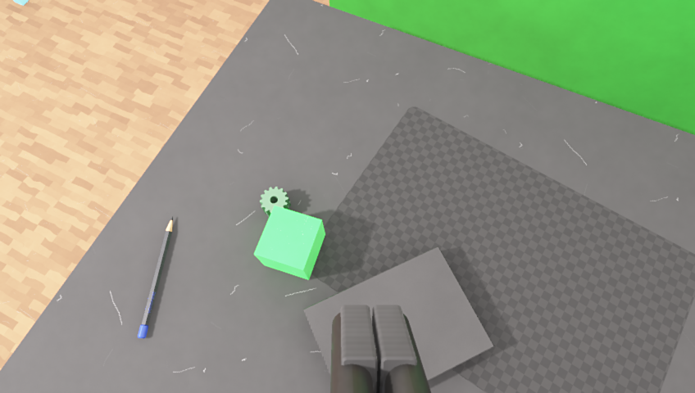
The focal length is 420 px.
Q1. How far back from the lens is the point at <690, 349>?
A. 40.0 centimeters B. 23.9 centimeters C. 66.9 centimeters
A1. A.

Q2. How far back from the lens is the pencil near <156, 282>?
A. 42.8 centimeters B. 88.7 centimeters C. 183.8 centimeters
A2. A.

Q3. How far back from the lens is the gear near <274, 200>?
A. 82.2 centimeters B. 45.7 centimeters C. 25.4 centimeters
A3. B.

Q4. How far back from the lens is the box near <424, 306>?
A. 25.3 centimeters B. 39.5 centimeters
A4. B.

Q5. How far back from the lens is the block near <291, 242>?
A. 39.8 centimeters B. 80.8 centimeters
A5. A.

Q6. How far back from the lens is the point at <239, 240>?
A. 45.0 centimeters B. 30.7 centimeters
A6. A.

